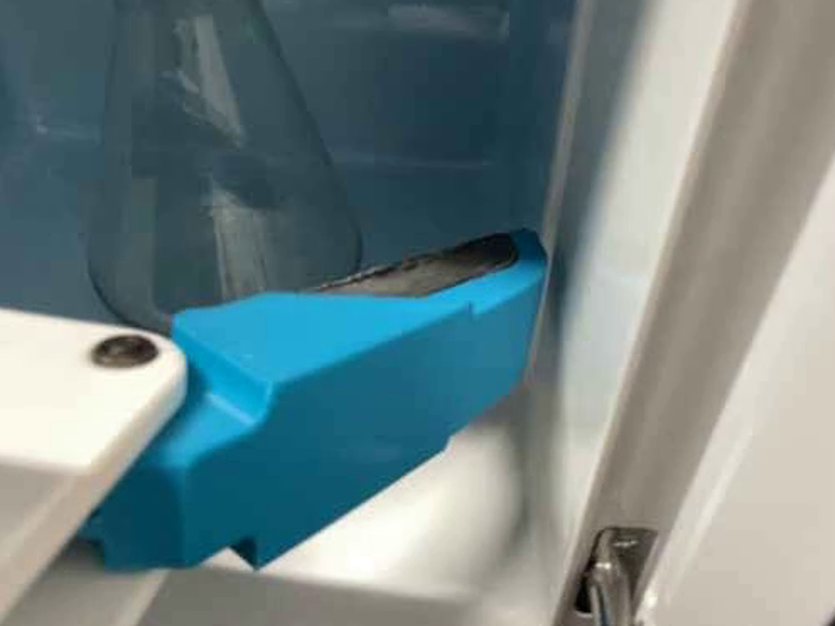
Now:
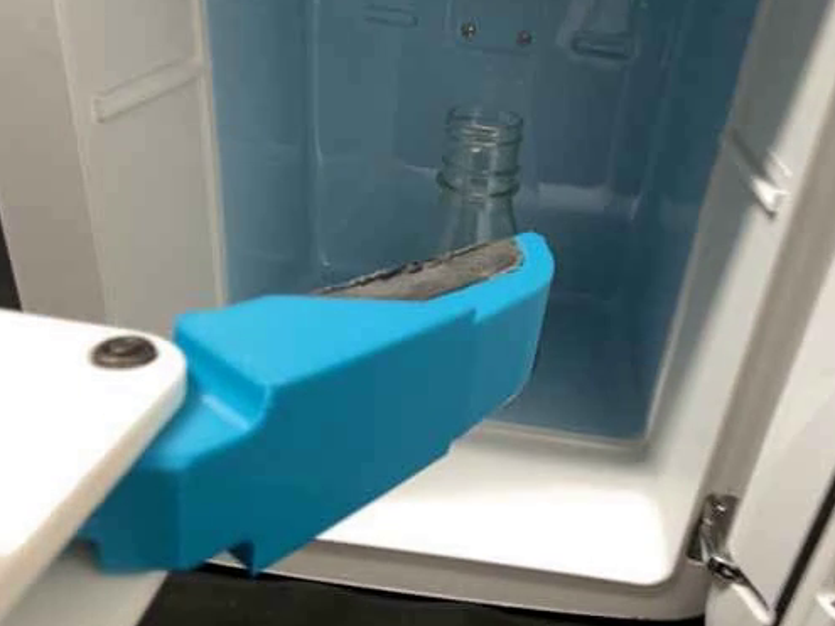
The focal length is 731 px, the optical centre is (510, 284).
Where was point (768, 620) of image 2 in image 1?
out of view
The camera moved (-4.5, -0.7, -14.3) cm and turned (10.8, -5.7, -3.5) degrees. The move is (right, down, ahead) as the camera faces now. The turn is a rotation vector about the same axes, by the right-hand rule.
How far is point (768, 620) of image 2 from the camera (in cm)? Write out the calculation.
Match in image 1: out of view, so can't triangulate
Estimated depth ≈ 26.8 cm
